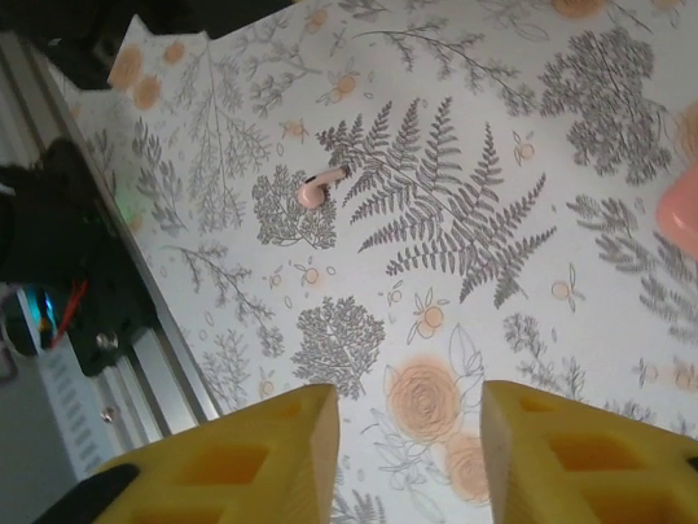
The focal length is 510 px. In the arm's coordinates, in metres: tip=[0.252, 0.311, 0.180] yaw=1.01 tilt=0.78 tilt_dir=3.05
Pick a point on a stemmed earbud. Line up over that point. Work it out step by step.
Stemmed earbud: at (320, 187)
Spot straight below the gripper: (550, 361)
Gap right in the picture ≈ -0.128 m
Gap up in the picture ≈ 0.103 m
Picture right, in the arm's axes = (cos(yaw), sin(yaw)) = (cos(1.01), sin(1.01)) = (0.532, 0.847)
Picture up, in the arm's axes = (-sin(yaw), cos(yaw)) = (-0.847, 0.532)
Move = gap right * picture right + gap up * picture up = -0.128 * (0.532, 0.847) + 0.103 * (-0.847, 0.532) = (-0.155, -0.054) m
Goal = tip + move = (0.252, 0.311) + (-0.155, -0.054) = (0.097, 0.257) m
Length of the move = sqrt((-0.155)^2 + (-0.054)^2) = 0.164 m
Lined up already (within 0.02 m)? 0.164 >= 0.02, so no
